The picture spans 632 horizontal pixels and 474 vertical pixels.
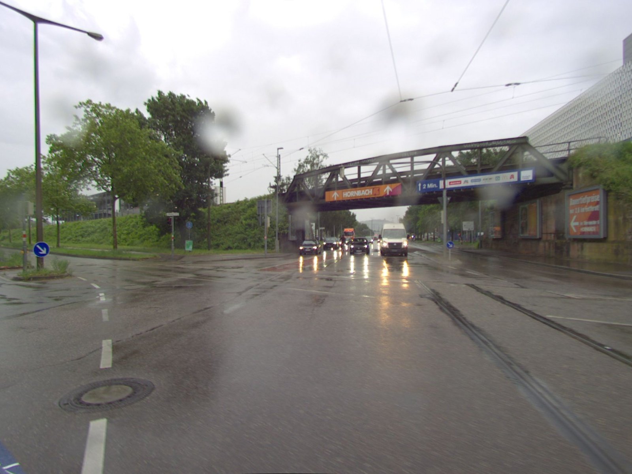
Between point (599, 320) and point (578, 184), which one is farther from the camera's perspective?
point (578, 184)

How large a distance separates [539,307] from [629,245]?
51.0 feet

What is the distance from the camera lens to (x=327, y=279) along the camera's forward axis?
1514 centimetres

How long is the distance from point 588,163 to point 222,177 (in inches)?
1263

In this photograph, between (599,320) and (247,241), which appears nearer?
(599,320)

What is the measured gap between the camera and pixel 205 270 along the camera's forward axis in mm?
20476

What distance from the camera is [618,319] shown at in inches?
292

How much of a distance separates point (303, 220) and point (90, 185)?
29.8m

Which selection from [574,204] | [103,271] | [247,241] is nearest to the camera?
[103,271]

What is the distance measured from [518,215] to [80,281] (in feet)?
106

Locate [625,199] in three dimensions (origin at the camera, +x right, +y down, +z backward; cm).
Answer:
(1529, -180, -2056)

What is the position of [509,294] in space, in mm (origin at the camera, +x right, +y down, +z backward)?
(5099, 1473, -10806)

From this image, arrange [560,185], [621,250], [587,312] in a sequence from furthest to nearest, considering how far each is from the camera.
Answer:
[560,185]
[621,250]
[587,312]

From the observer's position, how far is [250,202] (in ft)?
154

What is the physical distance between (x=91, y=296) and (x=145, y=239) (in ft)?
162

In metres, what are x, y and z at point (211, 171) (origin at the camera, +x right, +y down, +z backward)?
(-11.64, -7.07, -42.97)

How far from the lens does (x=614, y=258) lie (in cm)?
2135

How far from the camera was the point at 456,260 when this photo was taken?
22.6 m

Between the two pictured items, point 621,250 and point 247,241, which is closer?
point 621,250

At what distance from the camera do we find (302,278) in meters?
15.5

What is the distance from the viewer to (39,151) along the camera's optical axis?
48.9 ft

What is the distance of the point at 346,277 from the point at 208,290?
5846 millimetres

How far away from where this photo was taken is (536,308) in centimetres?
863
